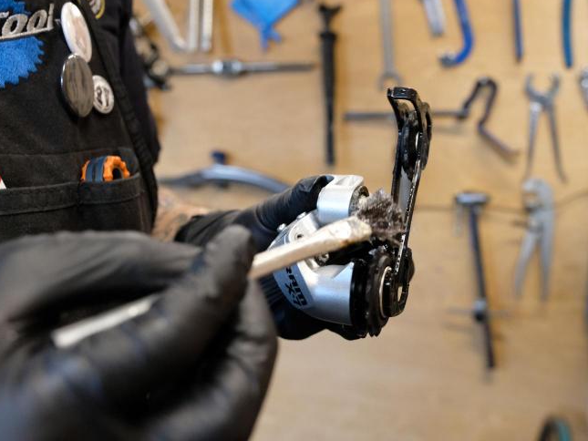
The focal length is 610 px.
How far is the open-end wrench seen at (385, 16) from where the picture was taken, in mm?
Somewhere near 1057 millimeters.
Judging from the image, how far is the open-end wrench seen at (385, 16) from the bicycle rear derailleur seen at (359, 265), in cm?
77.8 centimeters or so.
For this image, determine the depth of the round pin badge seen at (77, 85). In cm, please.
43.3 centimeters from the camera.
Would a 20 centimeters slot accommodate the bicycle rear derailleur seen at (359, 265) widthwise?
yes
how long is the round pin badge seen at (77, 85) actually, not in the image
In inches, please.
Roughly 1.7 inches.
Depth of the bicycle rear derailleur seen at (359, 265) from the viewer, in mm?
Estimated at 345 millimeters.
